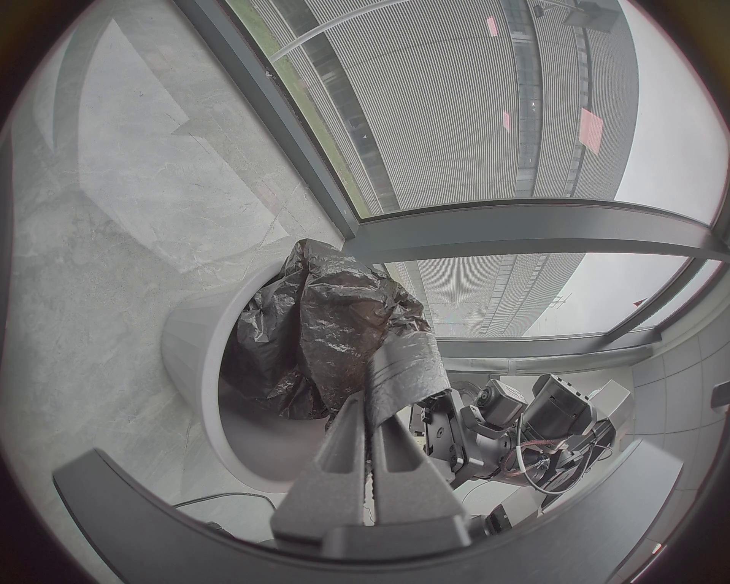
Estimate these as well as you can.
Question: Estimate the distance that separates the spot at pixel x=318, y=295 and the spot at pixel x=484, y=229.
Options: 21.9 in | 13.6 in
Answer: 21.9 in

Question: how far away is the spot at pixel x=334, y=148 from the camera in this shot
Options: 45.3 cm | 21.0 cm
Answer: 45.3 cm

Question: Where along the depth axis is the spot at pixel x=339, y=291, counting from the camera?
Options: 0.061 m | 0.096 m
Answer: 0.096 m

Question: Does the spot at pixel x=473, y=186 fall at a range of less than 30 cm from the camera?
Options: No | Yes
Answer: No

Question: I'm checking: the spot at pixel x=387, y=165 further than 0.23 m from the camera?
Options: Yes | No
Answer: Yes

